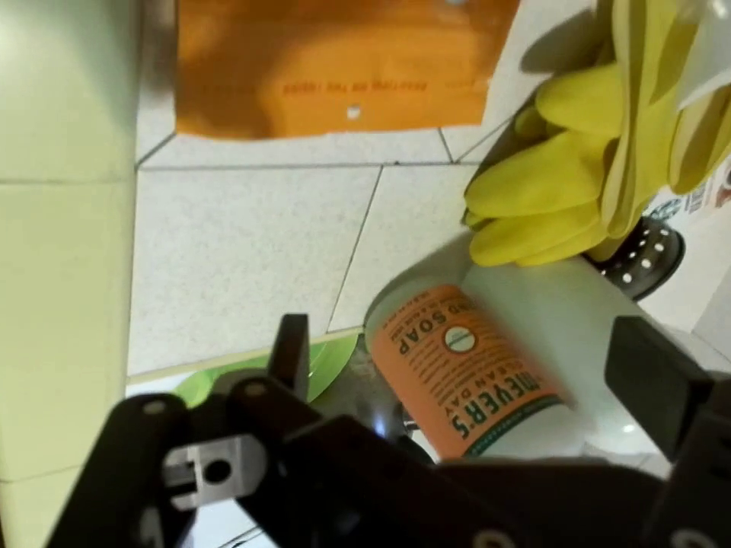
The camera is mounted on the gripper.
Compared with pixel x=406, y=234, is pixel x=518, y=481 farther from the camera? Return a boolean. false
Depth of pixel x=399, y=329 from the viewer? Roughly is fine. 303mm
Looking at this photo, what's the depth of pixel x=30, y=184? Roughly is fine. 172mm
What's the depth of pixel x=527, y=121 in this frame? Roughly is fine. 279mm
Taking depth into account, what's the distance between pixel x=527, y=121 and pixel x=518, y=481? Roughly is fine. 223mm
Pixel x=112, y=246 is how far from the camera? Roughly is fine. 203mm
